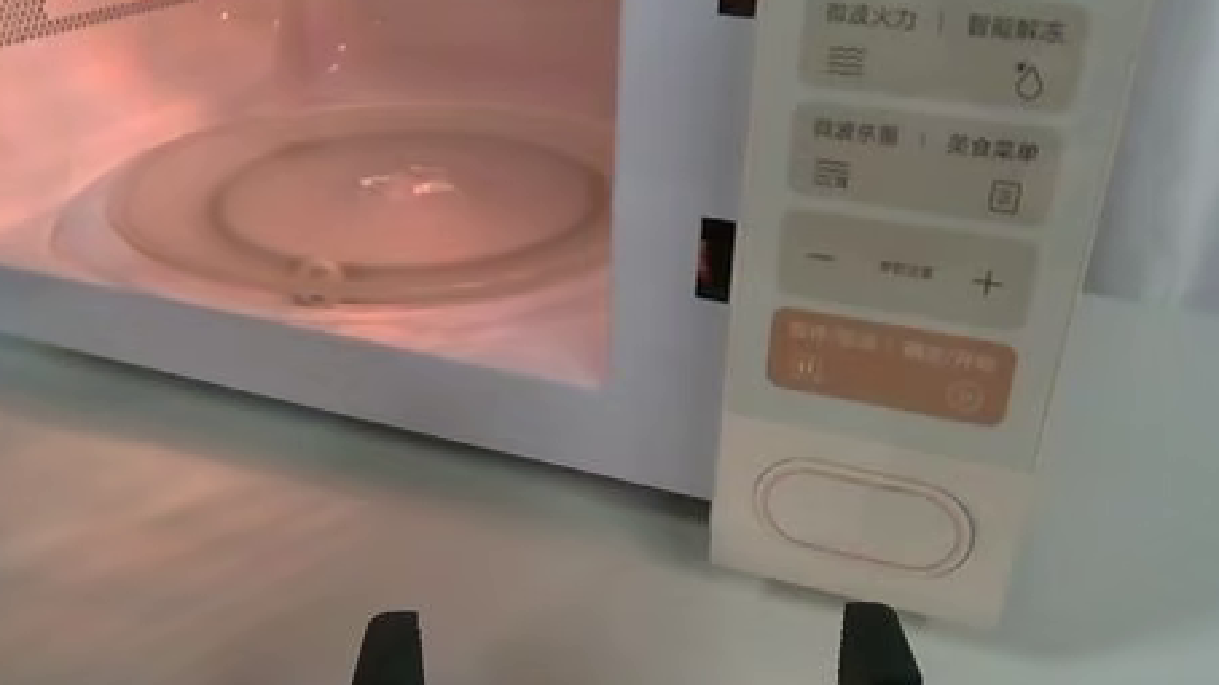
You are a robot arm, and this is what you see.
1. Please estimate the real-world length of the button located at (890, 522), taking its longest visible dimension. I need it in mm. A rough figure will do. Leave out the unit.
57
